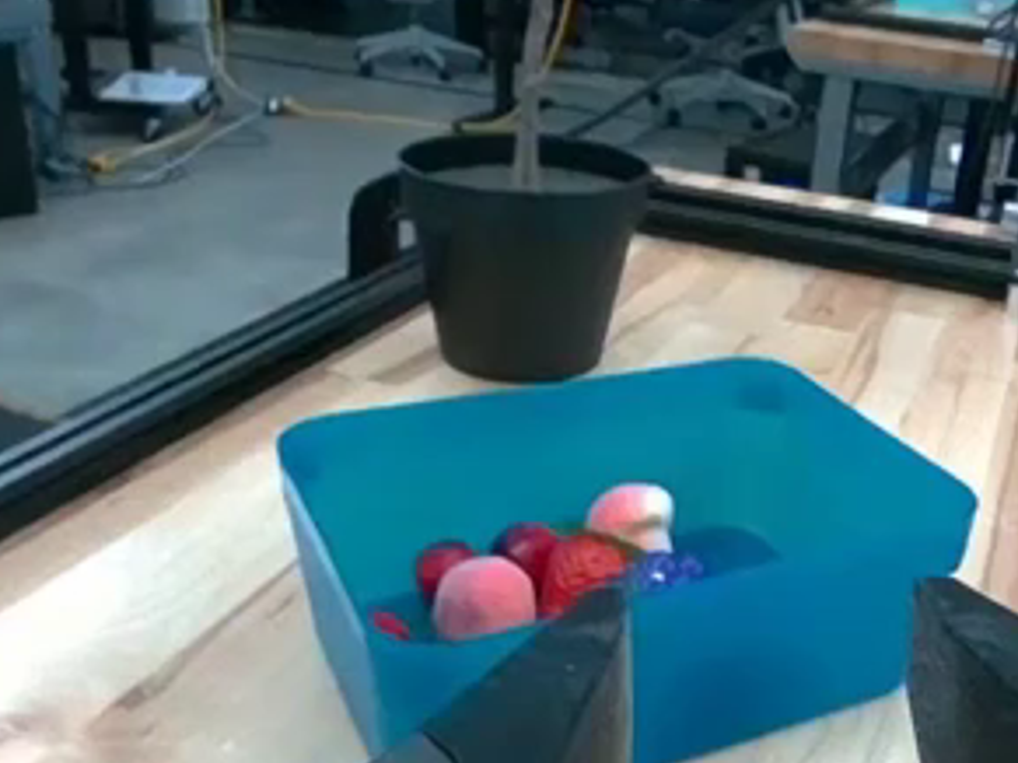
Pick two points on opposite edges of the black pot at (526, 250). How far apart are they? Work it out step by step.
Actual span ≈ 9.5 cm
Opposite edges: (425, 257), (624, 257)
Span in pixels = 624 - 425 = 199 px
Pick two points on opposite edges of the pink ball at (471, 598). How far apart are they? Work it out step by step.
Actual span ≈ 3.1 cm
Opposite edges: (434, 606), (534, 586)
Span in pixels = √((534 - 434)² + (606 - 586)²) = 102 px
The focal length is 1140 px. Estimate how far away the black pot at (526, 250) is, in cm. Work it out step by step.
Depth = focal length × actual span / span in pixels = 1140 × 9.5 / 199 = 54.4 cm
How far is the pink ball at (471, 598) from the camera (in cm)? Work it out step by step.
Depth = focal length × actual span / span in pixels = 1140 × 3.1 / 102 = 34.6 cm
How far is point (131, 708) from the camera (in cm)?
32.7
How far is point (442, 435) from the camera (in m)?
0.37
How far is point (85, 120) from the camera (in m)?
4.20
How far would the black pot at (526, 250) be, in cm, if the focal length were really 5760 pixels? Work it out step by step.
Depth = focal length × actual span / span in pixels = 5760 × 9.5 / 199 = 275.0 cm
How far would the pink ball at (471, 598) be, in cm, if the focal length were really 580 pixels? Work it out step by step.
Depth = focal length × actual span / span in pixels = 580 × 3.1 / 102 = 17.6 cm
